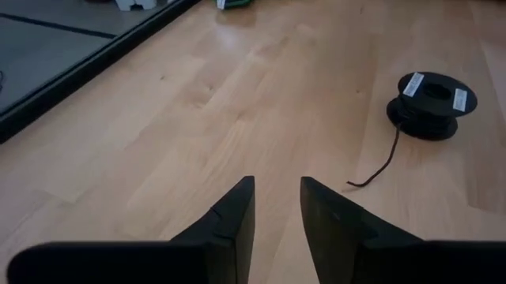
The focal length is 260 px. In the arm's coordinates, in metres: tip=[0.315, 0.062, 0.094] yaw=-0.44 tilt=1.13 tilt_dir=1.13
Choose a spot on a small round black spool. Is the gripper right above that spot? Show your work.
Small round black spool: pixel (422, 113)
Spot straight below the gripper: (270, 267)
Offset right in the picture ≈ 0.142 m
Offset up in the picture ≈ 0.119 m
Picture right, in the arm's axes = (cos(yaw), sin(yaw)) = (cos(-0.44), sin(-0.44)) = (0.905, -0.426)
Picture up, in the arm's axes = (-sin(yaw), cos(yaw)) = (0.426, 0.905)
Move = offset right · picture right + offset up · picture up = 0.142 · (0.905, -0.426) + 0.119 · (0.426, 0.905) = (0.179, 0.047) m
Target = tip + move = (0.315, 0.062) + (0.179, 0.047) = (0.494, 0.109) m
Length of the move = √(0.179² + 0.047²) = 0.185 m
Lined up (within 0.02 m)? 0.185 ≥ 0.02, so no
